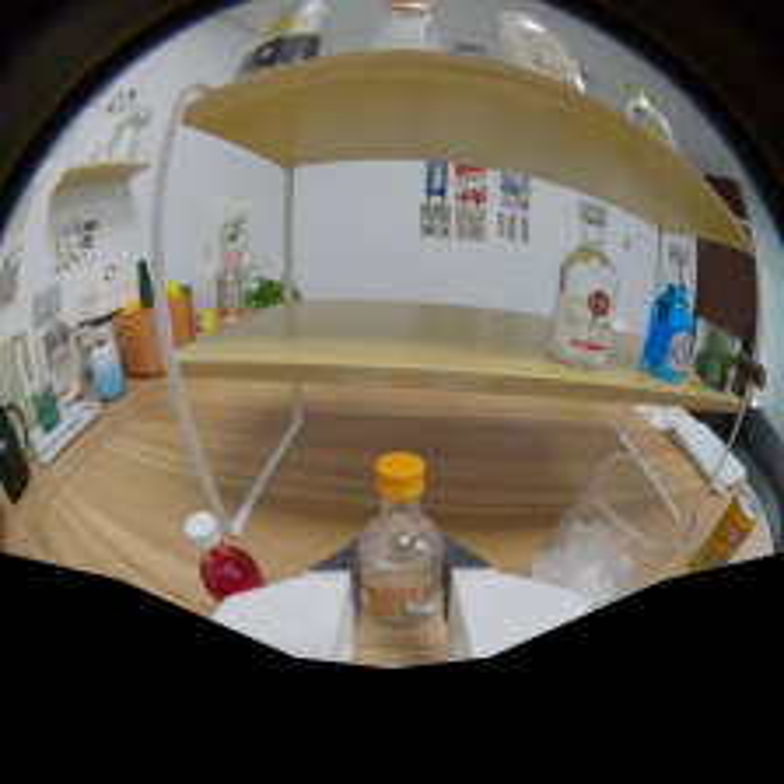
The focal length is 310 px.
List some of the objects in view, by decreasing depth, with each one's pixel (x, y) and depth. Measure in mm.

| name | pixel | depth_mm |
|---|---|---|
| green potted plant | [267, 292] | 1220 |
| yellow can | [204, 320] | 564 |
| orange planter box | [134, 334] | 449 |
| clear glass liquor bottle | [586, 292] | 130 |
| red bottle white cap | [204, 533] | 111 |

